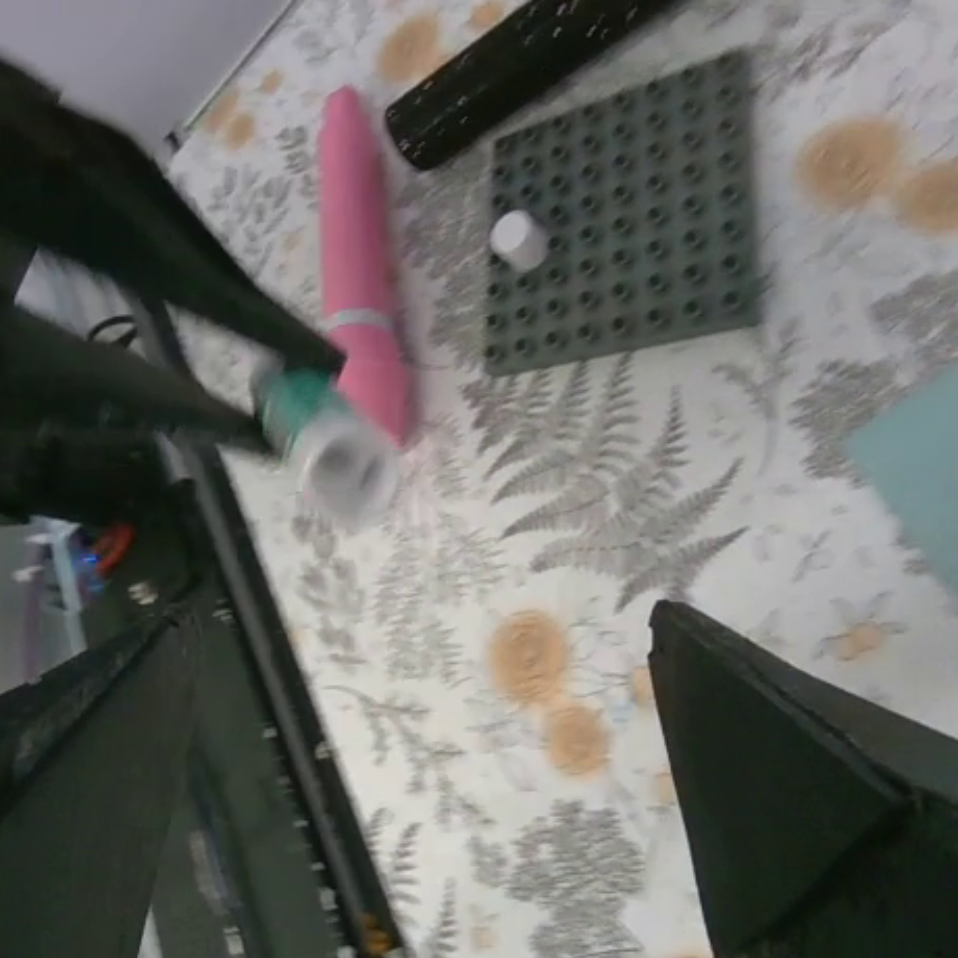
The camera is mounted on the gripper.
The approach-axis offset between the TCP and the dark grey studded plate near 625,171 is 0.294 m.
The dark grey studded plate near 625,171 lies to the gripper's right.
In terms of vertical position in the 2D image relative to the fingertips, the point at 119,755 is further down.
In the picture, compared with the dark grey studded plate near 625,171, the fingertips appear lower.
